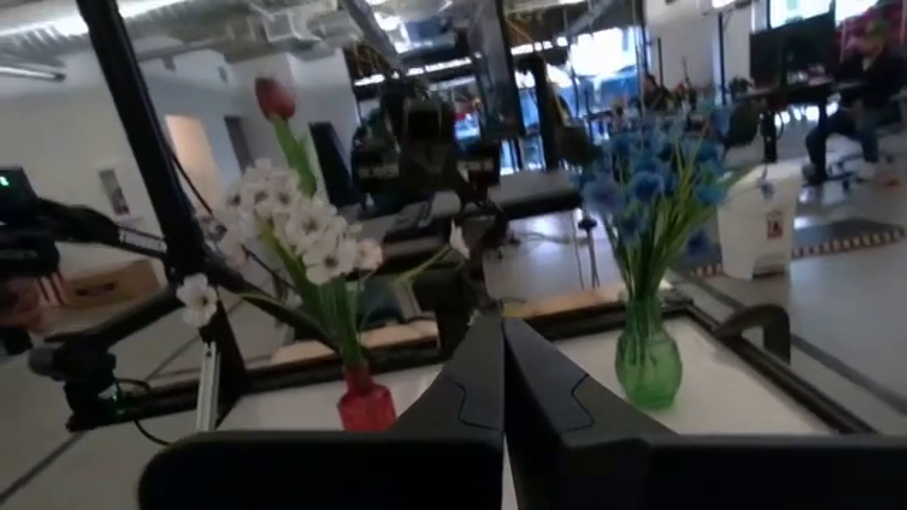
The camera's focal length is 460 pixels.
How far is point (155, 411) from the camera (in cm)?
74.1
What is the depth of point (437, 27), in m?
5.313
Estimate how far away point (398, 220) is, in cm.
149.3
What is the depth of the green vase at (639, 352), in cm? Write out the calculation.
True size ≈ 6.5 cm
Edges: (617, 352), (678, 352)
Size in the image = 678 − 617 = 61 px
Depth = focal length × true size ÷ size in the image = 460 × 6.5 ÷ 61 = 49.0 cm
